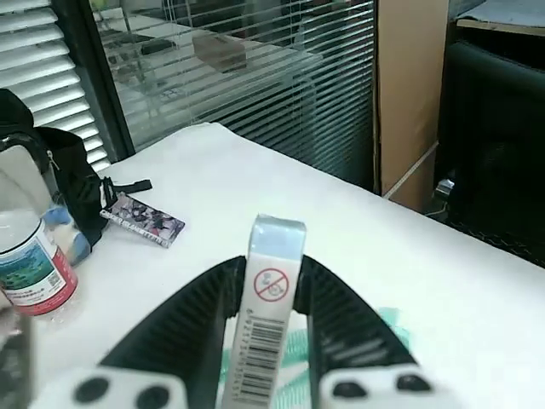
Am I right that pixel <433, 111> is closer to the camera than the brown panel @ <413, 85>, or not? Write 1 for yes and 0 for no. 0
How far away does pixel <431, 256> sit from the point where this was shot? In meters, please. about 0.469 meters
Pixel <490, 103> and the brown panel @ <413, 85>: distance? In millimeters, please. about 794 millimeters
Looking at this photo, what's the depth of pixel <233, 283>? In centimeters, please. about 12.7 centimeters
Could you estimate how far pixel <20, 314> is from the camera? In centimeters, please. about 41.9 centimeters
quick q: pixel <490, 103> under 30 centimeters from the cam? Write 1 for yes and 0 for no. 0
